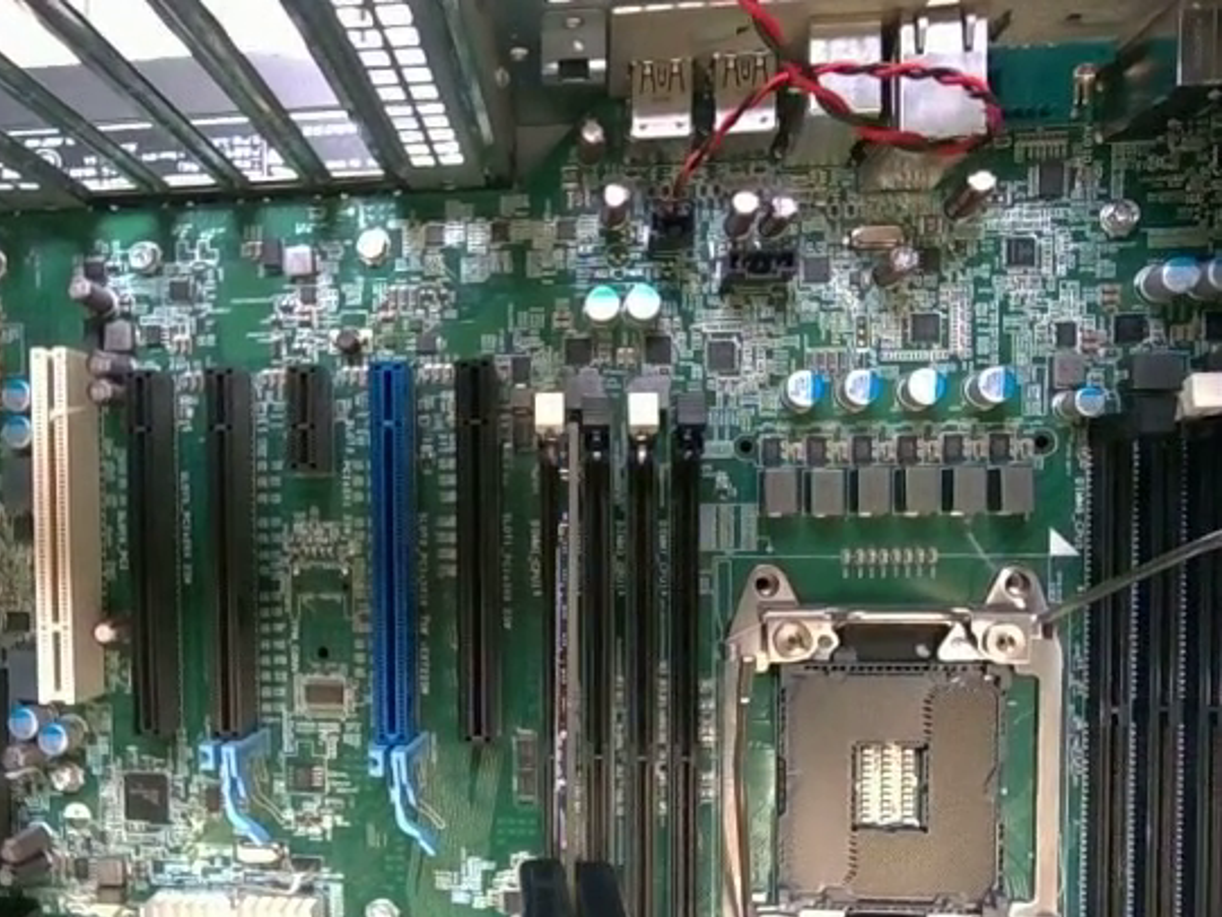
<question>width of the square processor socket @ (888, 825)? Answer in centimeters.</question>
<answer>About 4.8 centimeters</answer>
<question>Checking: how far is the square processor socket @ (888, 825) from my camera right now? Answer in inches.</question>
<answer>About 8.2 inches</answer>
